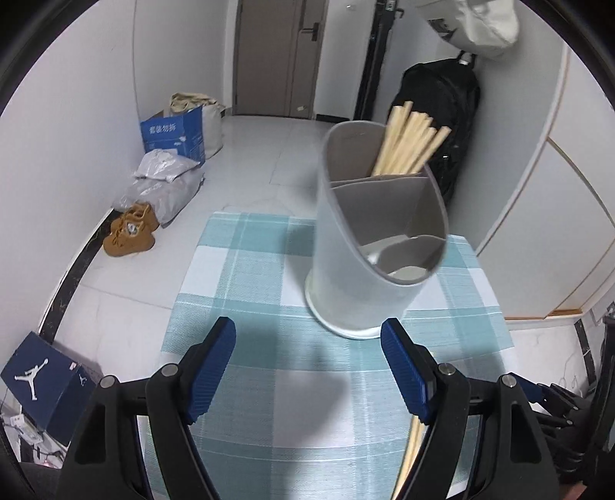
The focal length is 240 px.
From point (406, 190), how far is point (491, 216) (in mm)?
306

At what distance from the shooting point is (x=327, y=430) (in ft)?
0.546

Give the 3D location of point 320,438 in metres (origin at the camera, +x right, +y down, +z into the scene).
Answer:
(0.011, 0.149, 0.161)

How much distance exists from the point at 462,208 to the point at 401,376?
494 millimetres

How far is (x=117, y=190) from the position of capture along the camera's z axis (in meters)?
0.826

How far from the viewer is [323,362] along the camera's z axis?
0.211 m

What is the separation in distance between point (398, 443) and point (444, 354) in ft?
0.375

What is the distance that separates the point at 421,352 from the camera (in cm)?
8.1

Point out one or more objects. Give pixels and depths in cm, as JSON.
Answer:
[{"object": "black backpack", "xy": [442, 115], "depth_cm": 32.3}, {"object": "grey divided utensil holder", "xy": [377, 239], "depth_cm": 21.1}, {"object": "teal checked tablecloth", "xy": [250, 269], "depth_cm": 27.4}]

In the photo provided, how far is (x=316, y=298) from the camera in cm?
22.6

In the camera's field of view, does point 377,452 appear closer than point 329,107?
Yes

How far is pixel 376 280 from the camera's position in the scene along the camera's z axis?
0.152m

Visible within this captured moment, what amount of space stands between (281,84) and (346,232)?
7.965 feet

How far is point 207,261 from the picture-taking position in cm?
27.3

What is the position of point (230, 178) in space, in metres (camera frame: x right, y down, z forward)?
(-0.415, -0.454, 1.183)

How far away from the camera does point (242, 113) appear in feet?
6.800

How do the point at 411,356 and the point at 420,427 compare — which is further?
the point at 420,427

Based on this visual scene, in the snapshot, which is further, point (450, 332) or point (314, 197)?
point (314, 197)
